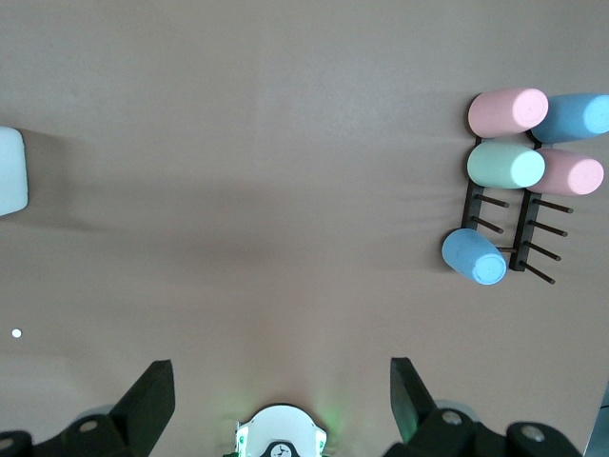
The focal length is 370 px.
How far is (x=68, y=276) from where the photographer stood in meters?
0.69

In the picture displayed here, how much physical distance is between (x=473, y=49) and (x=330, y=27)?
23.7cm

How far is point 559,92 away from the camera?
61.6cm

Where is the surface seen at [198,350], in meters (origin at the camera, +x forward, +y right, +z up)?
(0.732, -0.216, -0.241)

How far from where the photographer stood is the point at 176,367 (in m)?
0.74

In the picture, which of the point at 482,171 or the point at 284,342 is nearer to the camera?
the point at 482,171

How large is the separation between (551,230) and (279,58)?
0.55 meters

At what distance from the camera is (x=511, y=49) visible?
1.965 feet

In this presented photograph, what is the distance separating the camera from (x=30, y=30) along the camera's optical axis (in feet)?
1.91

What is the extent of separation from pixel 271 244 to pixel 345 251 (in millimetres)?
138

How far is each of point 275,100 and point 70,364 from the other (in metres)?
0.66

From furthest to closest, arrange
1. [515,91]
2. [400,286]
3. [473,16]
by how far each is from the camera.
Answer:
[400,286] → [473,16] → [515,91]

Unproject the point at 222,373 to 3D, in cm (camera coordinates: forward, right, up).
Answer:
(74.7, -17.2, -29.2)

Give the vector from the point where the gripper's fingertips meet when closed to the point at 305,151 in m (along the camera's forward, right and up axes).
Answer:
(0.474, 0.009, 0.195)

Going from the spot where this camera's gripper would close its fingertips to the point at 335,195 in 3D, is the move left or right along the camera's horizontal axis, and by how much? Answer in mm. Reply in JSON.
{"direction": "right", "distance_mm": 62}

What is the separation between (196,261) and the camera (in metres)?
0.69

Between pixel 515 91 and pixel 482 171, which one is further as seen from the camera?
pixel 482 171

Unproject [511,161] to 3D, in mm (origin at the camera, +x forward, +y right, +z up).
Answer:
(536, 300, 101)

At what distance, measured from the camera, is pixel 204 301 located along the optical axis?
705 millimetres

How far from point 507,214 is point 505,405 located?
418 millimetres

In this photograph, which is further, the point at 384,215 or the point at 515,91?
the point at 384,215

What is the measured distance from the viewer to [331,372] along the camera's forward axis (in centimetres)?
75.0

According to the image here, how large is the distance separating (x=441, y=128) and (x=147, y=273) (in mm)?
591

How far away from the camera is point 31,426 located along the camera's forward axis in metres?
0.78

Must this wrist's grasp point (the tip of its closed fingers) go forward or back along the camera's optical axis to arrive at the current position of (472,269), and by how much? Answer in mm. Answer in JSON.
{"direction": "forward", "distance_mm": 414}

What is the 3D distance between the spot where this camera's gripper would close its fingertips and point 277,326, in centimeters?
57.3

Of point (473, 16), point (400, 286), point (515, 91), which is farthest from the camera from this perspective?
point (400, 286)
